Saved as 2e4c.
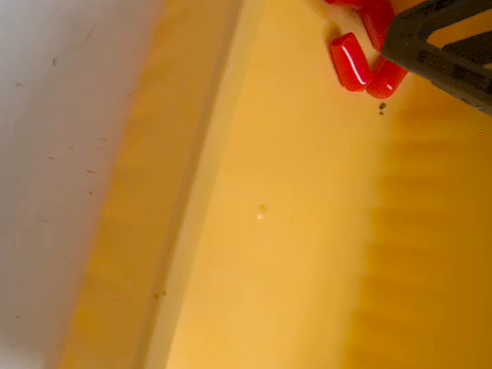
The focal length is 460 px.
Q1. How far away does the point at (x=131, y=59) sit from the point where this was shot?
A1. I'd say 15.0 centimetres.

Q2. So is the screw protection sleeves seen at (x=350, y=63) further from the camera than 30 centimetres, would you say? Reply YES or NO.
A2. NO.

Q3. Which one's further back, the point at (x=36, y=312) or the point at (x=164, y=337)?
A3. That would be the point at (x=36, y=312).

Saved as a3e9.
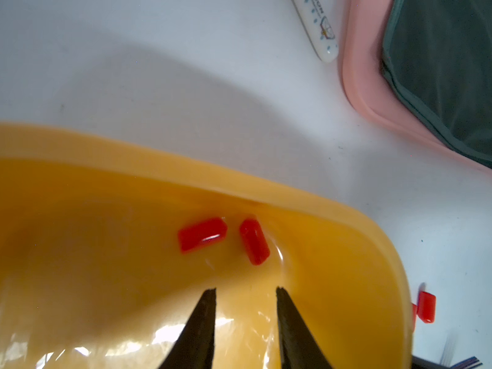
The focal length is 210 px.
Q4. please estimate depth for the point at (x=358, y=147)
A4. Maybe 15.4 centimetres.

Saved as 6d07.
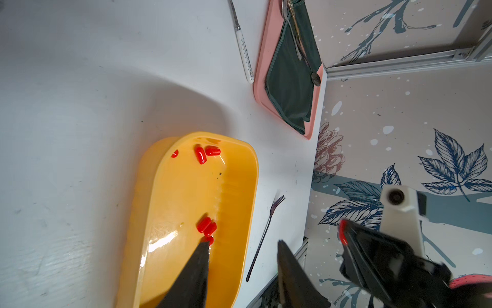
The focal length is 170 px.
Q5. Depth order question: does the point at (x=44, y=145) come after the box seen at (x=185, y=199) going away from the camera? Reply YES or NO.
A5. NO.

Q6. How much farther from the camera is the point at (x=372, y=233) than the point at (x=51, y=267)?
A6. It's 5.7 centimetres deeper.

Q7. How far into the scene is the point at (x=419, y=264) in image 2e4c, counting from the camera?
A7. The camera is 22.0 centimetres from the point at (x=419, y=264) in image 2e4c.

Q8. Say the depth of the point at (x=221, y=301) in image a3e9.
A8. About 11.6 centimetres.

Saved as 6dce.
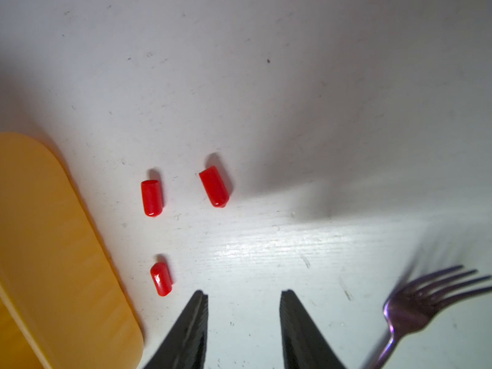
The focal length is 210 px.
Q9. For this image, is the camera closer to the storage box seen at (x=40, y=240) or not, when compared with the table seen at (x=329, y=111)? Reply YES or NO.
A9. NO.

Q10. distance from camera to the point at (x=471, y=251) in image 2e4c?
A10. Around 21.1 centimetres.

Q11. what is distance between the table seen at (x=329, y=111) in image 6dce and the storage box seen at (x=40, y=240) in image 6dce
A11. Around 19.0 centimetres.

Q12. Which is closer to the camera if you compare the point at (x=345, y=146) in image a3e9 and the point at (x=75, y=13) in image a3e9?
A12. The point at (x=75, y=13) in image a3e9, by the look of it.

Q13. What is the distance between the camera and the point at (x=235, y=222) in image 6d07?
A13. The point at (x=235, y=222) in image 6d07 sits about 29.0 centimetres away.

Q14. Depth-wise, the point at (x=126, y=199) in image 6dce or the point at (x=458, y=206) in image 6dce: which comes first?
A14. Looks like the point at (x=458, y=206) in image 6dce.

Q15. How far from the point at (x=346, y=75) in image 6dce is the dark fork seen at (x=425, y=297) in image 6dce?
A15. Estimated: 11.9 centimetres.

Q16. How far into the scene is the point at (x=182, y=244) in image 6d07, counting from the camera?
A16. Somewhere near 24.8 centimetres.

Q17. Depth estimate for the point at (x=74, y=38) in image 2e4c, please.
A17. About 13.5 centimetres from the camera.

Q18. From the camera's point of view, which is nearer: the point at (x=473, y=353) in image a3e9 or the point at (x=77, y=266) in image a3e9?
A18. The point at (x=77, y=266) in image a3e9 is nearer.

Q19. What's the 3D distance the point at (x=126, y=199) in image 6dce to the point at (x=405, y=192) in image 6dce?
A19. About 17.8 centimetres.

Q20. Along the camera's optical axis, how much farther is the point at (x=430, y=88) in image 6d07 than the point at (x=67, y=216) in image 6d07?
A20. Estimated 44.1 centimetres.

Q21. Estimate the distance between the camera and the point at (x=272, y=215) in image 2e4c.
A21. I'd say 19.3 centimetres.

